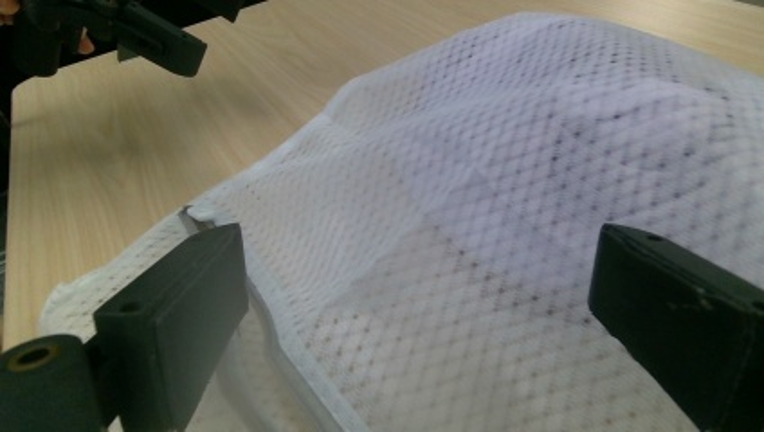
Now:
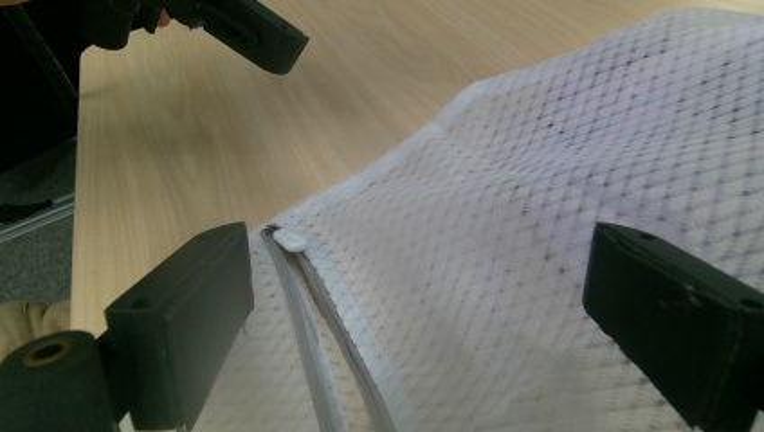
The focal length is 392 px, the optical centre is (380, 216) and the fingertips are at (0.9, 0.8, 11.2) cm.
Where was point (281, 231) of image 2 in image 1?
[193, 207]
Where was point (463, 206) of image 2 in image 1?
[345, 172]
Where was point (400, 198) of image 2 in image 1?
[295, 174]
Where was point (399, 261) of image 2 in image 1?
[295, 223]
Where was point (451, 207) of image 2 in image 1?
[335, 175]
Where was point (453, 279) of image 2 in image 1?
[338, 233]
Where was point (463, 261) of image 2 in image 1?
[346, 218]
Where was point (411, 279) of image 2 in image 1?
[305, 235]
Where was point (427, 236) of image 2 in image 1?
[316, 199]
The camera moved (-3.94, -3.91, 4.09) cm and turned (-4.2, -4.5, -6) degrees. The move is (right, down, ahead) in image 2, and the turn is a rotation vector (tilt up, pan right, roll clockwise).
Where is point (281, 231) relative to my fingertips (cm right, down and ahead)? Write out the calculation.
In image 1: (193, 207)
Lens distortion: small
Corrected for the turn = (193, 207) rotated by (4.2, 4.5, 6) degrees = (232, 162)
Shift in y = 162 - 231 = -69 px
Pixels from centre = 162 - 216 = -54 px
Depth = (focal length * move down - pixels from centre * move ahead) / shift = (392 * (-3.91) - (-54) * 4.09) / (-69) = (-1532.72 - (-220.86)) / (-69) = -1311.86 / (-69) = 19.0 cm
Right of the camera = (x - centre x) * depth / focal length = (281 - 380) * 19.0 / 392 = -4.8 cm
Down from the camera = (y - centre y) * depth / focal length = (231 - 216) * 19.0 / 392 = 0.7 cm
From the fingertips = (right, down, depth) - fingertips = (-4.8, 0.7, 19.0) - (0.9, 0.8, 11.2) = (-5.7, -0.1, 7.8) cm
Would closing now pinch that exact spot? no
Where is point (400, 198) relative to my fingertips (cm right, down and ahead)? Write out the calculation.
In image 1: (295, 174)
Lens distortion: small
Corrected for the turn = (295, 174) rotated by (4.2, 4.5, 6) degrees = (332, 138)
Shift in x = 332 - 400 = -68 px
Pixels from centre = 332 - 380 = -48 px
Depth = (focal length * move right - pixels from centre * move ahead) / shift = (392 * (-3.94) - (-48) * 4.09) / (-68) = (-1544.48 - (-196.32)) / (-68) = -1348.16 / (-68) = 19.8 cm
Right of the camera = (x - centre x) * depth / focal length = (400 - 380) * 19.8 / 392 = 1.0 cm
Down from the camera = (y - centre y) * depth / focal length = (198 - 216) * 19.8 / 392 = -0.9 cm
From the fingertips = (right, down, depth) - fingertips = (1.0, -0.9, 19.8) - (0.9, 0.8, 11.2) = (0.1, -1.7, 8.6) cm
Would closing now pinch that exact spot? no
